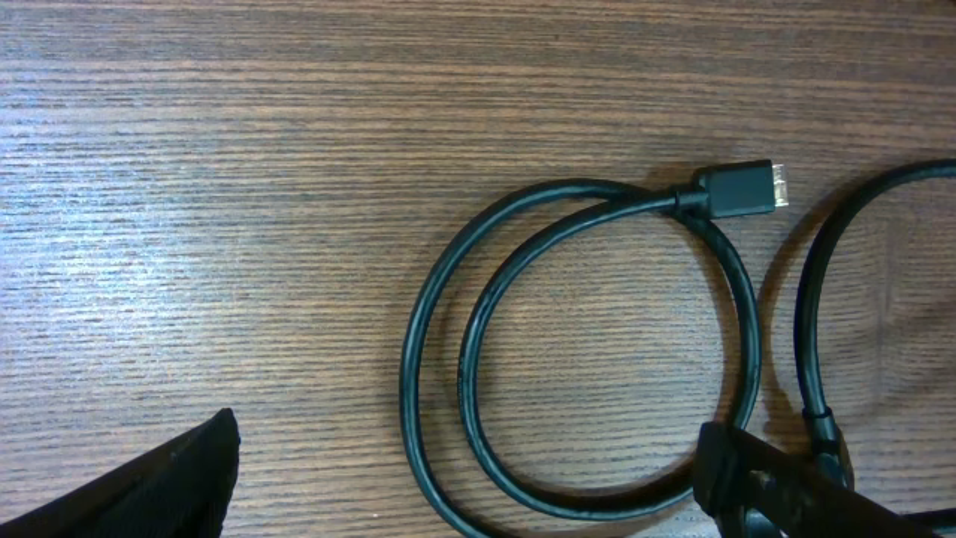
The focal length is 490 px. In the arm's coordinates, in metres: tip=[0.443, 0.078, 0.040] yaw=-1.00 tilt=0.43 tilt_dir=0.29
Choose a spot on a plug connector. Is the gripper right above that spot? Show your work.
Plug connector: at (740, 190)
Going straight down, the gripper lands at: (453, 384)
Error right in the picture ≈ 0.082 m
Error up in the picture ≈ 0.057 m
Picture right, in the arm's axes = (cos(yaw), sin(yaw)) = (cos(-1.00), sin(-1.00)) = (0.540, -0.841)
Picture up, in the arm's axes = (-sin(yaw), cos(yaw)) = (0.841, 0.540)
Move = error right × picture right + error up × picture up = 0.082 × (0.540, -0.841) + 0.057 × (0.841, 0.540) = (0.092, -0.038) m
Goal = tip + move = (0.443, 0.078) + (0.092, -0.038) = (0.535, 0.040) m
Distance to move = √(0.092² + (-0.038)²) = 0.100 m
Lined up (within 0.02 m)? 0.100 ≥ 0.02, so no
